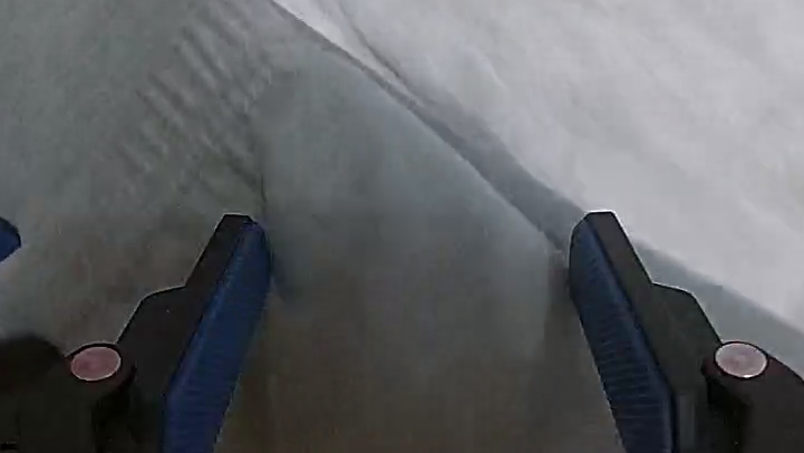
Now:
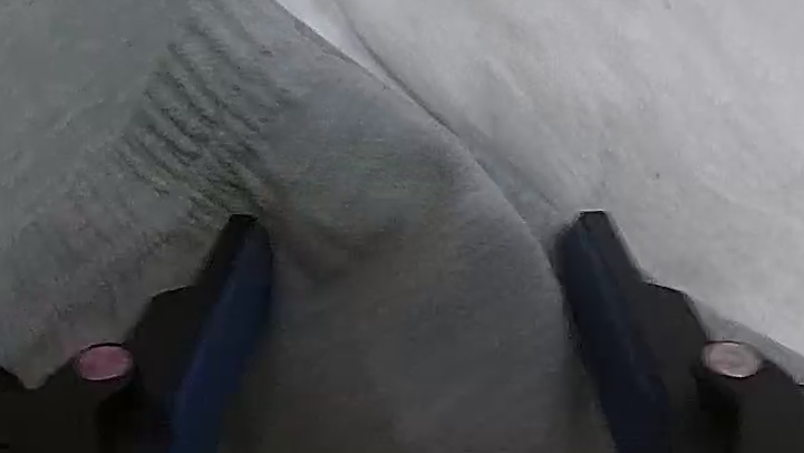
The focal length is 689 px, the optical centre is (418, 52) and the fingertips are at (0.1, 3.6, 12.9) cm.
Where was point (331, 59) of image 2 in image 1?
[330, 56]
